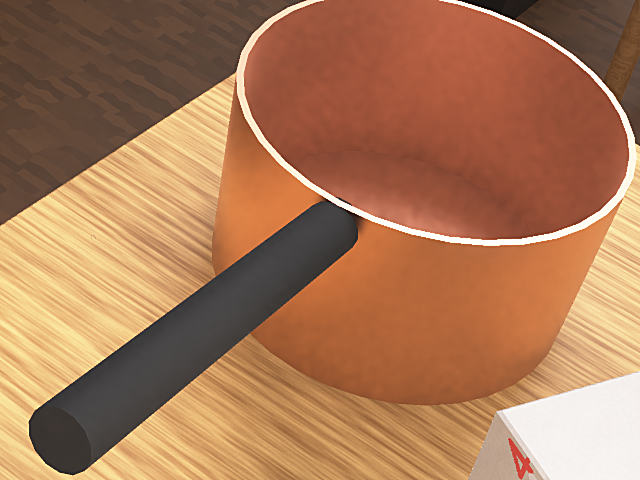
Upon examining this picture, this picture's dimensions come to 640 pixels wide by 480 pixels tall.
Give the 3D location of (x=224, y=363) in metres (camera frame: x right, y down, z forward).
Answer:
(-0.040, 0.051, 0.577)

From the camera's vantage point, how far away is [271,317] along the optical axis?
57.5 centimetres

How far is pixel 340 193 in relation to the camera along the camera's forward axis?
0.665 m

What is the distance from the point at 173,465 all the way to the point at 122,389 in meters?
0.141

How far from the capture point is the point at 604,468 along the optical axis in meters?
0.292

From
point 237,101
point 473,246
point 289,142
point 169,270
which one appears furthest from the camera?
point 289,142

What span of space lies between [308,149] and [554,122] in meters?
0.121

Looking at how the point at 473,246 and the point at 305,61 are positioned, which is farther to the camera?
the point at 305,61

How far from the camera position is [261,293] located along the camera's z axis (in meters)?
0.461

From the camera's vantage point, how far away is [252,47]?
582mm

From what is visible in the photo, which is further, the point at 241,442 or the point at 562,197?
the point at 562,197

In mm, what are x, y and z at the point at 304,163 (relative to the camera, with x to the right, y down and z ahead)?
(-8, -37, 677)

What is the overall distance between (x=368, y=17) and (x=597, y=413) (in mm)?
366

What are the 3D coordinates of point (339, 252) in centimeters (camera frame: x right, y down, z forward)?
(0.7, 0.5, 50.9)

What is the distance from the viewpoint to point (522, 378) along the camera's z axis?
23.71 inches

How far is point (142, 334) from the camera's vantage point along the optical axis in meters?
0.424

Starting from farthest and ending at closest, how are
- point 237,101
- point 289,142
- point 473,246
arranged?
point 289,142 → point 237,101 → point 473,246

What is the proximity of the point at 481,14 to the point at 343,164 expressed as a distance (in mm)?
102

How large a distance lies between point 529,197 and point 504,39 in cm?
7.9

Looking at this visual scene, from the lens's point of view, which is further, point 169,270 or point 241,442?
point 169,270

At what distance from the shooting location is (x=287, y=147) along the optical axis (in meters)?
0.669

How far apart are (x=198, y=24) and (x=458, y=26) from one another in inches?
53.18

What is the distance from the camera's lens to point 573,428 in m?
0.298
